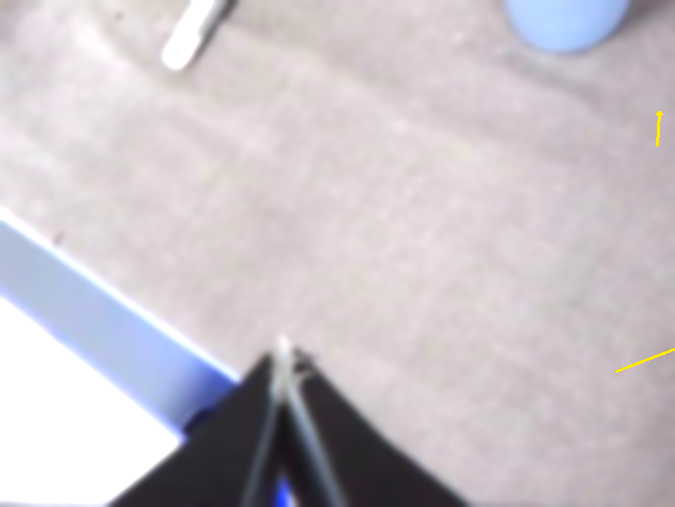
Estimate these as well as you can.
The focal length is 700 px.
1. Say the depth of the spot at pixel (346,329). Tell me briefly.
35.3 cm from the camera.
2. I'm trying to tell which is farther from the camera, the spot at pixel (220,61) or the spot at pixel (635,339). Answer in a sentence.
It would be the spot at pixel (220,61).
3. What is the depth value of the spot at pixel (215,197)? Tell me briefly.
Roughly 39.4 cm from the viewpoint.
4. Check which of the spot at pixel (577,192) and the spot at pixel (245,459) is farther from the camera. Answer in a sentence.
The more distant is the spot at pixel (577,192).
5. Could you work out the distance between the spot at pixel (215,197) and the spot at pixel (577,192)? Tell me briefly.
Roughly 18.9 cm.
